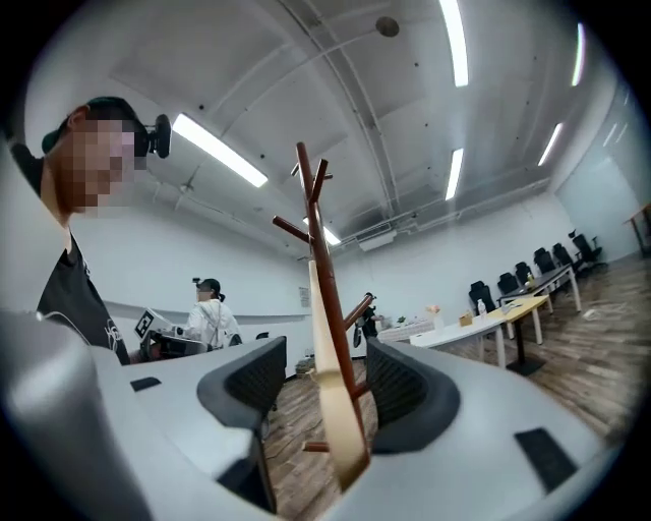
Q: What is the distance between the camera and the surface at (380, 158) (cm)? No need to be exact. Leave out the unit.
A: 229
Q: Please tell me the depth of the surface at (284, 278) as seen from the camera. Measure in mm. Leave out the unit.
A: 3588
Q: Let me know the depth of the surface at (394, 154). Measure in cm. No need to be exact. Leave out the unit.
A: 234
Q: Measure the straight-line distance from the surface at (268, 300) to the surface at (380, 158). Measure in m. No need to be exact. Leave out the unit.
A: 3.42
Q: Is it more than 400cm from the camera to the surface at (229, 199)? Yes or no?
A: no
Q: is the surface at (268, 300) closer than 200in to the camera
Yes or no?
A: yes
